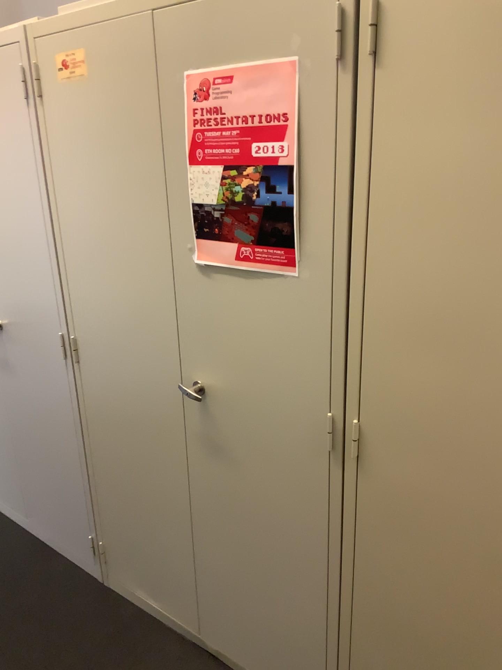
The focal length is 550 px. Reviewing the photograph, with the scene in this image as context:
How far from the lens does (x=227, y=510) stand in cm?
155

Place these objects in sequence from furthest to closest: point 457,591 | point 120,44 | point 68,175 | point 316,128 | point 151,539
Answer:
point 151,539 > point 68,175 > point 120,44 > point 457,591 > point 316,128

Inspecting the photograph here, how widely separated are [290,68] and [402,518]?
0.95 meters

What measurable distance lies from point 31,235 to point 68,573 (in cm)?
129

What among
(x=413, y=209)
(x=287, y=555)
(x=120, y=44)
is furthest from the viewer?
(x=287, y=555)

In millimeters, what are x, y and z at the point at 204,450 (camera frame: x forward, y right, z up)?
(1546, -128, -341)

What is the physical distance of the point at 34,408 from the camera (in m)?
2.11

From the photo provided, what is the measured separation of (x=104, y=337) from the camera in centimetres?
170

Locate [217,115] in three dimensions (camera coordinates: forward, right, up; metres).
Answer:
(1.20, -0.07, 0.46)

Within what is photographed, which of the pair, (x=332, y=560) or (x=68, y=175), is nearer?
(x=332, y=560)

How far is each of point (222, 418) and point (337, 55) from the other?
894 mm

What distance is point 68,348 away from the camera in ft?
6.08

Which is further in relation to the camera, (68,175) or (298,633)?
(68,175)

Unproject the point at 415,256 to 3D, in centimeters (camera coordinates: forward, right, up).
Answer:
(101, 30, 13)

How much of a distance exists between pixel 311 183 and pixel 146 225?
52cm

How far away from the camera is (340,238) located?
1.10 m

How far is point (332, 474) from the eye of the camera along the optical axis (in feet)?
4.17

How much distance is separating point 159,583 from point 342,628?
0.75 meters

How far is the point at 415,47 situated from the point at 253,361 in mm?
737

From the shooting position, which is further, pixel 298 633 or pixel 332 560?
pixel 298 633

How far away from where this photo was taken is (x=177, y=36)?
1.22m

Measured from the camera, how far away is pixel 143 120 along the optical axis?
4.43 feet

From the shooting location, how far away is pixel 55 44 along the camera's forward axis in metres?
1.49
